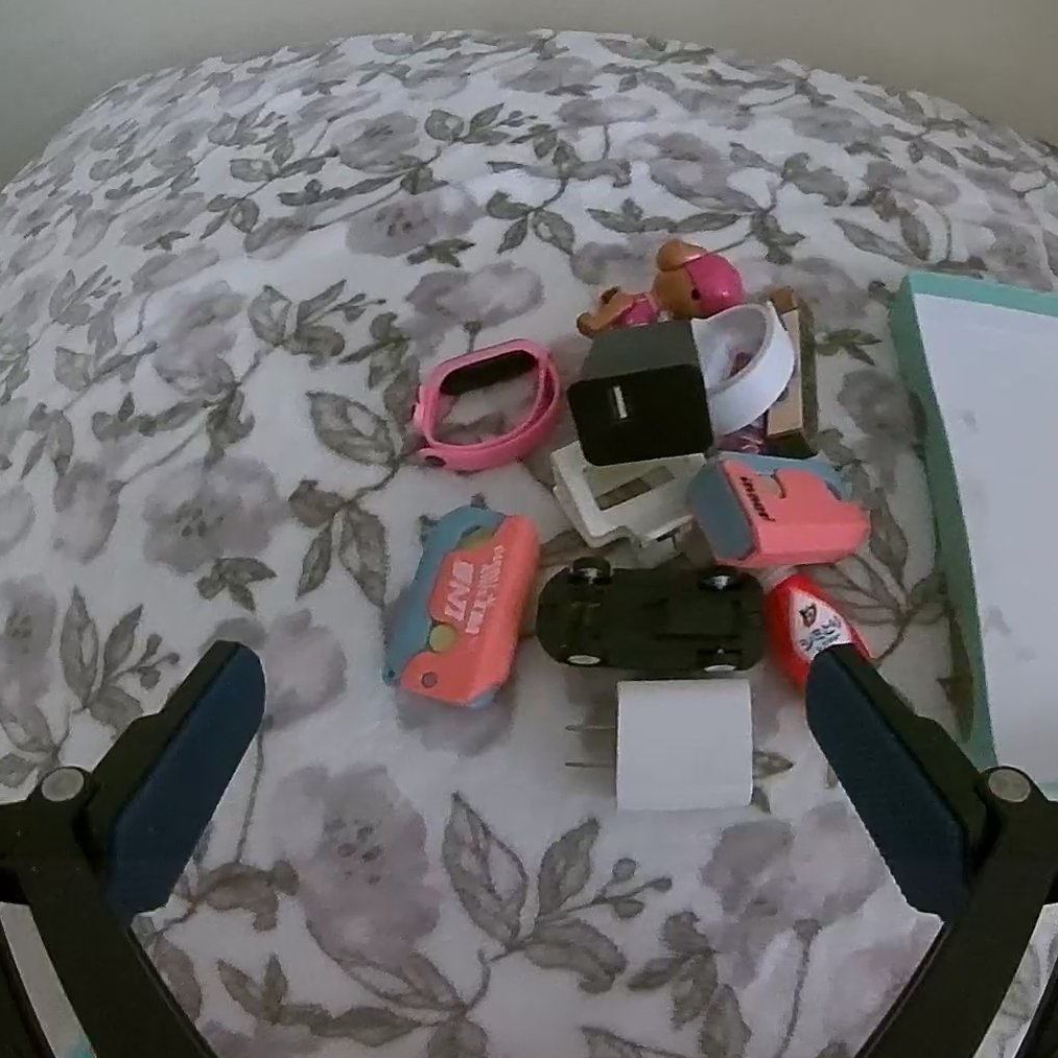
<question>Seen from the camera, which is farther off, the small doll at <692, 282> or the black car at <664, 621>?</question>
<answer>the small doll</answer>
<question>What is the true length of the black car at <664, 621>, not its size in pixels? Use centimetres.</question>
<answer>7.6 cm</answer>
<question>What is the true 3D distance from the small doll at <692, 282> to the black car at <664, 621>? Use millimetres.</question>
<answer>145 mm</answer>
